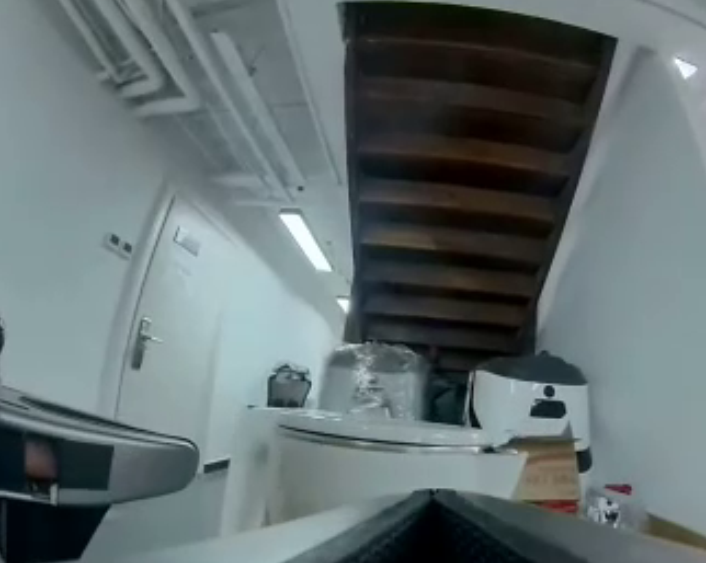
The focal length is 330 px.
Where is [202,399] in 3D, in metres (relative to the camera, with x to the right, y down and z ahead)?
(-1.341, 0.977, 2.754)

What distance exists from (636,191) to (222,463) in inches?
150.03

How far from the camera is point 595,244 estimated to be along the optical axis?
150.5 cm

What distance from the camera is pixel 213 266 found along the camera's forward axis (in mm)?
2931

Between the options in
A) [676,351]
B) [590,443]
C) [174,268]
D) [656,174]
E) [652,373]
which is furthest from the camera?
[174,268]

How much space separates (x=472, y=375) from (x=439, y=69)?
62.63 inches

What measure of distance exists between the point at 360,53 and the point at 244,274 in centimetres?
235.7

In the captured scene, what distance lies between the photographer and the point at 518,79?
1.451 metres

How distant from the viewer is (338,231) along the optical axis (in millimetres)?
3665

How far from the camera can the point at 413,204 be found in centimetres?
193.2

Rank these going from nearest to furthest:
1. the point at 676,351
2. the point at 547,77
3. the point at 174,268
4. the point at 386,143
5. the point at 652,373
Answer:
the point at 676,351 < the point at 652,373 < the point at 547,77 < the point at 386,143 < the point at 174,268

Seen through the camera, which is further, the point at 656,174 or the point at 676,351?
the point at 656,174

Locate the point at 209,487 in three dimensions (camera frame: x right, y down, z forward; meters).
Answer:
(-1.418, 1.822, 2.695)

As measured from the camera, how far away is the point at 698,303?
0.703 meters

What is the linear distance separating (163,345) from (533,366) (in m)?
2.461

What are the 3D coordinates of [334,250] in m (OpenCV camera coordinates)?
(-0.228, -0.373, 4.117)

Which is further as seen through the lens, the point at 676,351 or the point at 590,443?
the point at 590,443

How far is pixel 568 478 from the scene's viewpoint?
87.3 centimetres

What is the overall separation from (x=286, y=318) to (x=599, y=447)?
3.774m

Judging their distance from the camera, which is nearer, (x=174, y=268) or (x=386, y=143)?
(x=386, y=143)

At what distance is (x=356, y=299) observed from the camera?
2.517 m

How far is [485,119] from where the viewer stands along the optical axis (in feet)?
5.220

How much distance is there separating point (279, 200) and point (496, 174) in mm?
1865
